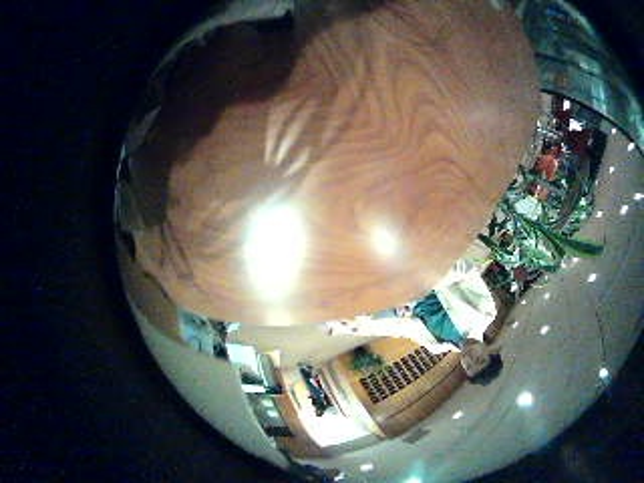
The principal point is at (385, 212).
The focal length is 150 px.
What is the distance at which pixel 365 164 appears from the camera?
9.7 centimetres

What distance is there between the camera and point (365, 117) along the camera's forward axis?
0.081m

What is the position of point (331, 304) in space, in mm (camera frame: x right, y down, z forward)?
(-68, 115, 163)

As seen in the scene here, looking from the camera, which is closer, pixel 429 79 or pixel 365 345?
pixel 429 79

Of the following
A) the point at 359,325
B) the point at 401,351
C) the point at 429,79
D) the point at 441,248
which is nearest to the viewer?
the point at 429,79

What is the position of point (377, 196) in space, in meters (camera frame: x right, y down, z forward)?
(-0.007, -0.013, 0.116)

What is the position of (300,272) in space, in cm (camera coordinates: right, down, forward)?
(-7.4, 5.2, 11.5)

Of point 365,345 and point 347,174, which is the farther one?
point 365,345

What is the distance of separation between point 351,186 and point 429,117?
0.258 ft

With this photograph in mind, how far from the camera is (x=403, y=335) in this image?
0.668 meters

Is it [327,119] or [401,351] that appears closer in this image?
[327,119]

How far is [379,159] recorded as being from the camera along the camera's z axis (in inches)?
3.96

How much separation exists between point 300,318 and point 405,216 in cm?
18.3

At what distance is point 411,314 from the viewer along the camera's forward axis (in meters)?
0.698

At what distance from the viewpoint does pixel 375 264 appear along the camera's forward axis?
16.2 centimetres

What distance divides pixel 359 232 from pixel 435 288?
687 millimetres

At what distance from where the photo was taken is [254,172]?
0.064 meters

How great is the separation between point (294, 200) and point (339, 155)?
0.039 m

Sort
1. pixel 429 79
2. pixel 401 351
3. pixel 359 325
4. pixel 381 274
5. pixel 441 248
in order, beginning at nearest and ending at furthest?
pixel 429 79, pixel 381 274, pixel 441 248, pixel 359 325, pixel 401 351

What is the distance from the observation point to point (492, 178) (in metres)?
0.208

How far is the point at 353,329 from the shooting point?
1.875 feet

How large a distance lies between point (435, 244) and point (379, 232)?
0.113m

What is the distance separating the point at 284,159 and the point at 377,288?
18.9 centimetres
